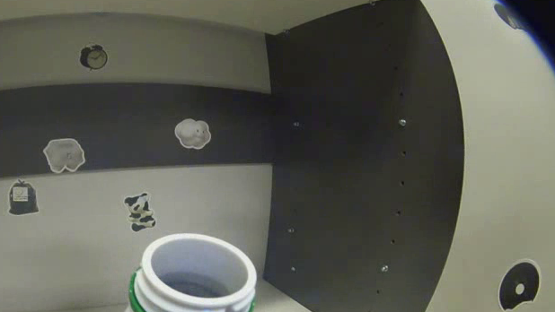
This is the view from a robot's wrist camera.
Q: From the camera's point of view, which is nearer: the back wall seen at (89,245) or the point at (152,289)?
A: the point at (152,289)
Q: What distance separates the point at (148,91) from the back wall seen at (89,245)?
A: approximately 8.9 inches
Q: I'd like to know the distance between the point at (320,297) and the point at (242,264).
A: approximately 11.8 inches
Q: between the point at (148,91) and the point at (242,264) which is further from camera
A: the point at (148,91)
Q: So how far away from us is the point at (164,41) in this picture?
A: approximately 12.8 inches
